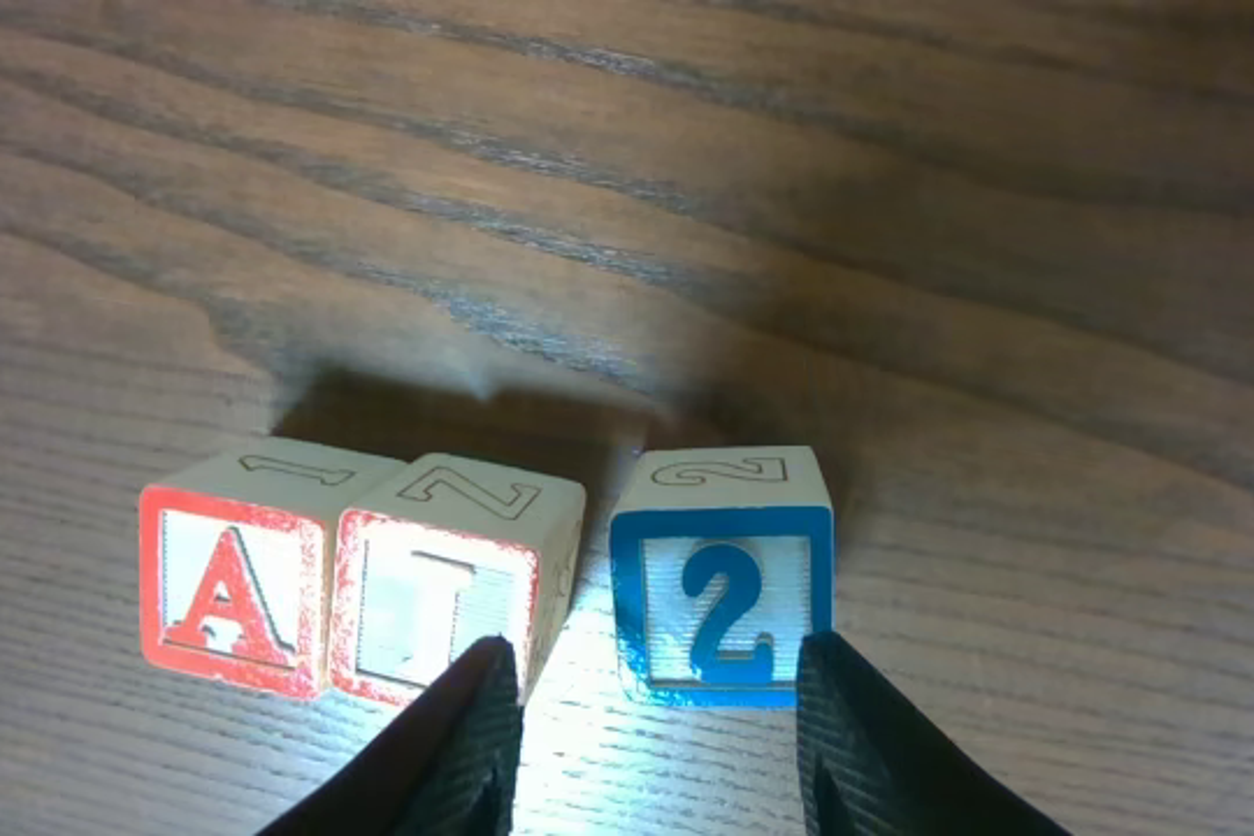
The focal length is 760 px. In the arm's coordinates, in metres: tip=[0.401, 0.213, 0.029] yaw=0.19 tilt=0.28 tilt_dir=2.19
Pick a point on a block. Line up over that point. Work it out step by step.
Block: pixel (725, 523)
Spot straight below the gripper: (654, 659)
Error right in the image ~ 0.009 m
Error up in the image ~ 0.020 m
Image right, in the arm's axes = (cos(yaw), sin(yaw)) = (cos(0.19), sin(0.19)) = (0.982, 0.189)
Image up, in the arm's axes = (-sin(yaw), cos(yaw)) = (-0.189, 0.982)
Move = error right * image right + error up * image up = 0.009 * (0.982, 0.189) + 0.020 * (-0.189, 0.982) = (0.005, 0.021) m
Target = tip + move = (0.401, 0.213) + (0.005, 0.021) = (0.406, 0.234) m
Length of the move = sqrt(0.005**2 + 0.021**2) = 0.022 m
Lined up before moving (within 0.02 m)? 0.022 >= 0.02, so no
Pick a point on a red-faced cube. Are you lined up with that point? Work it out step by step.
Red-faced cube: pixel (456, 567)
Spot straight below the gripper: (654, 659)
Error right in the image ~ -0.028 m
Error up in the image ~ 0.013 m
Image right, in the arm's axes = (cos(yaw), sin(yaw)) = (cos(0.19), sin(0.19)) = (0.982, 0.189)
Image up, in the arm's axes = (-sin(yaw), cos(yaw)) = (-0.189, 0.982)
Move = error right * image right + error up * image up = -0.028 * (0.982, 0.189) + 0.013 * (-0.189, 0.982) = (-0.030, 0.007) m
Target = tip + move = (0.401, 0.213) + (-0.030, 0.007) = (0.371, 0.220) m
Length of the move = sqrt((-0.030)**2 + 0.007**2) = 0.031 m
Lined up (within 0.02 m)? 0.031 >= 0.02, so no
